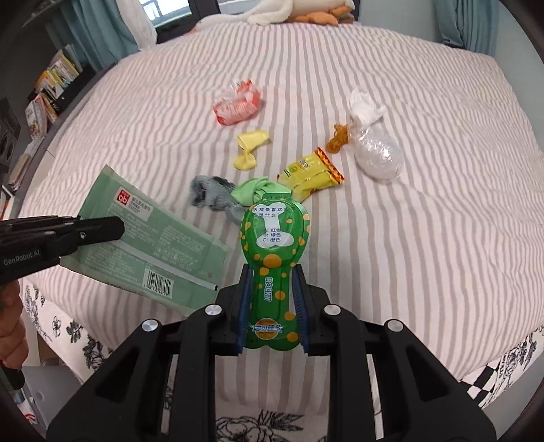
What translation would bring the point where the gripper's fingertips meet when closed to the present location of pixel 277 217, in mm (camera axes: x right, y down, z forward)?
(3, -37, 2)

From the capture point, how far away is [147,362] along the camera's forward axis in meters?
0.046

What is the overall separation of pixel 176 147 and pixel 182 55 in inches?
18.75

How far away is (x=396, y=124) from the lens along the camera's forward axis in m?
0.307

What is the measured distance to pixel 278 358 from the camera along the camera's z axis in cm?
16.9

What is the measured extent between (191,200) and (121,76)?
2.451 ft

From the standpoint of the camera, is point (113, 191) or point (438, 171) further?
point (438, 171)

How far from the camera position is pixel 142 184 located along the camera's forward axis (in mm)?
312

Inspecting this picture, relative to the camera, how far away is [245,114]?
0.322 m

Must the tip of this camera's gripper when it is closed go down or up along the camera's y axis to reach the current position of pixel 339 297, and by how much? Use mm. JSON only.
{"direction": "down", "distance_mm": 41}

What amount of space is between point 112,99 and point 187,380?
828 mm

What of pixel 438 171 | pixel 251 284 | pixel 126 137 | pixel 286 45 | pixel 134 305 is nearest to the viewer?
pixel 251 284

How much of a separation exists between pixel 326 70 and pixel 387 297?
476 mm

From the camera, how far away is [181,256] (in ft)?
0.555

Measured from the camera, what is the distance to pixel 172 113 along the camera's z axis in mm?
384

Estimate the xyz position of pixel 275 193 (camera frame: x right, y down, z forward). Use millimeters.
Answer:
(5, -28, 234)

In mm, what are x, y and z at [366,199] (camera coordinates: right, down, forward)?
(123, -25, 253)

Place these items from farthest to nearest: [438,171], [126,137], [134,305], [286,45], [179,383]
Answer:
[286,45] → [126,137] → [438,171] → [134,305] → [179,383]

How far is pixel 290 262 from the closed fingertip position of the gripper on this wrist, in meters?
0.019

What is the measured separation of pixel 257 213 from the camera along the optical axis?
0.135 meters

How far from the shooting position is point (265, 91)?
1.211 ft

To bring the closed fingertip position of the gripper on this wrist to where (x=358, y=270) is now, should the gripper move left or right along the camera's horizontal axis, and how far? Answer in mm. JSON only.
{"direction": "right", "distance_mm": 90}

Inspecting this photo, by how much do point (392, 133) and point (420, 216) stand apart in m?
0.166

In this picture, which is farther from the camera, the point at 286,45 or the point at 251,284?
the point at 286,45

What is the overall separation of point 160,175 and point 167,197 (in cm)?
5.5

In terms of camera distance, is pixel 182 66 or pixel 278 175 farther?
pixel 182 66

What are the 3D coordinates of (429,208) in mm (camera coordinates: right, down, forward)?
(216, -14, 227)
